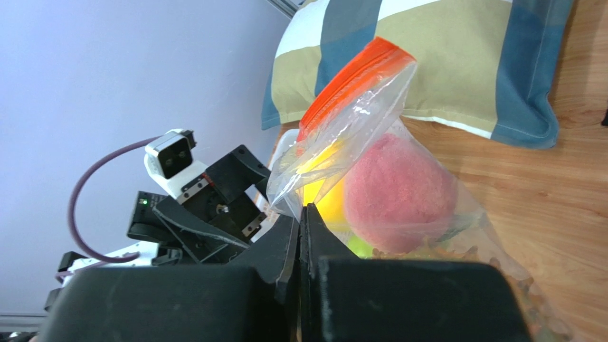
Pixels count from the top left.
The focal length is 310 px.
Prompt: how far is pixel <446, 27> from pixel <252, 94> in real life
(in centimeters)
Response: 63.4cm

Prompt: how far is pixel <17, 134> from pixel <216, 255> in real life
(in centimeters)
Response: 63.3cm

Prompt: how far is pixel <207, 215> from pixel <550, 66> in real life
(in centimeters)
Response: 45.8cm

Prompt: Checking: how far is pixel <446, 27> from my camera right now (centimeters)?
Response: 40.3cm

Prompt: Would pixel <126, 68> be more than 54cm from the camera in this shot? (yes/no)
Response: Yes

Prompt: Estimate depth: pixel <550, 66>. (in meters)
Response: 0.374m

